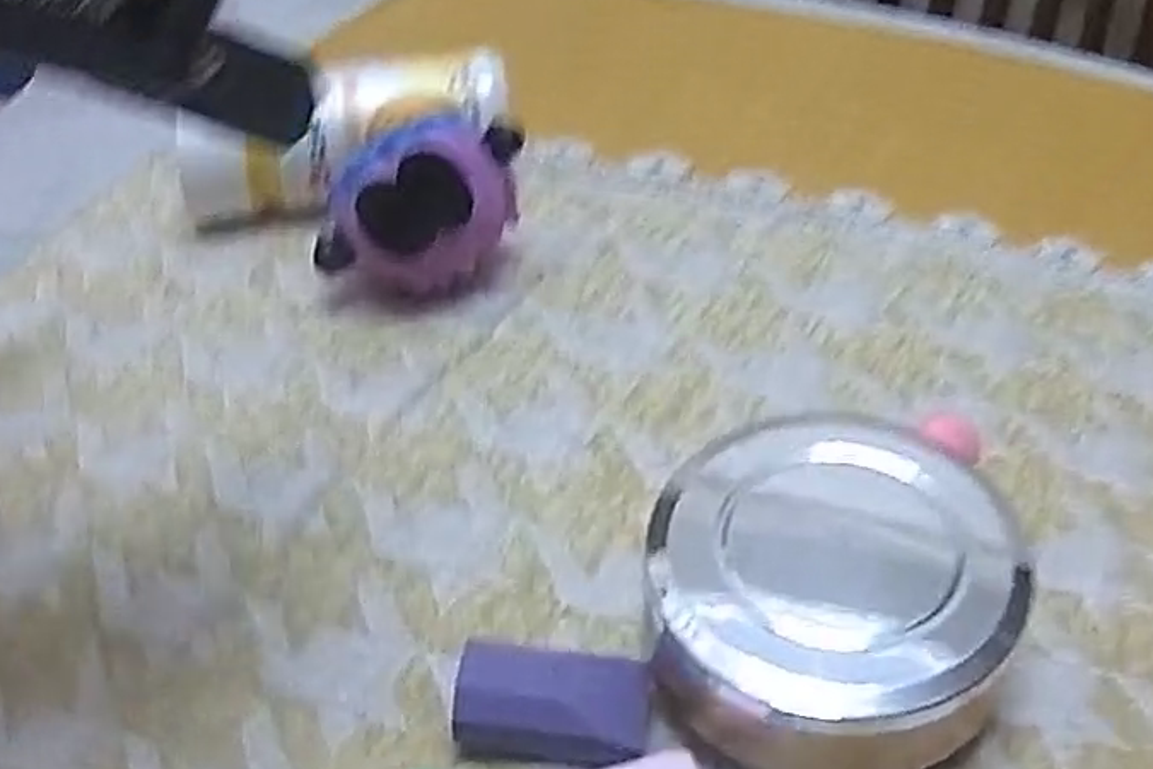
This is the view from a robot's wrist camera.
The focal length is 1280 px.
Of the two objects, the toy and the purple block @ (545, 706), the one that is longer in reality is the toy.
To place the round silver tin @ (839, 583) at the toy, the robot would have to move it horizontally to the left in the image.
If the purple block @ (545, 706) were picked up and set down at the round silver tin @ (839, 583), it would have traveled across the image to the right.
The round silver tin @ (839, 583) is the target; the vertical direction the purple block @ (545, 706) needs to travel in the image is up.
Considering only the image's vertical axis, the way the purple block @ (545, 706) lies from the toy is down.
